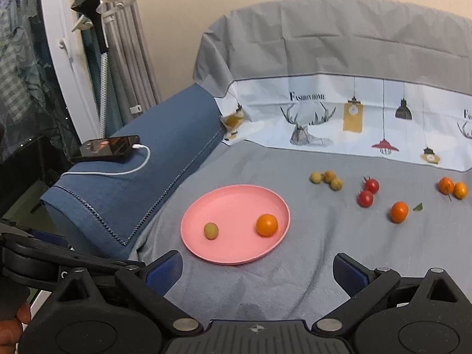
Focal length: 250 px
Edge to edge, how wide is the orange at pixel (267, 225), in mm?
40mm

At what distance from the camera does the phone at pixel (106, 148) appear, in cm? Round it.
42cm

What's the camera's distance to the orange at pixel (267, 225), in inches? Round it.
16in

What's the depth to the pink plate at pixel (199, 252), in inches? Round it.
16in

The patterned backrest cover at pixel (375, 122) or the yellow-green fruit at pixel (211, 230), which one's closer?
the yellow-green fruit

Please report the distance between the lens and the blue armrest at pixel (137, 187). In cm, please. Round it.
42cm

